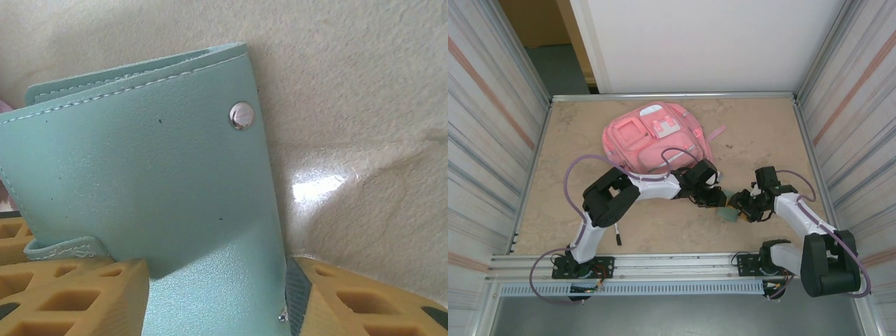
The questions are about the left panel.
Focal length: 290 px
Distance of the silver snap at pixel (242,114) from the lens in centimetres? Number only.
7.3

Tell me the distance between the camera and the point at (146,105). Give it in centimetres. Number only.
6.9

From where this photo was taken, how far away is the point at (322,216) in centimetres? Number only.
8.8

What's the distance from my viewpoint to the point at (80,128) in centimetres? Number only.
6.9

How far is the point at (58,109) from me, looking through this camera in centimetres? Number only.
6.7

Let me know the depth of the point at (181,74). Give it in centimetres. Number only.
6.8

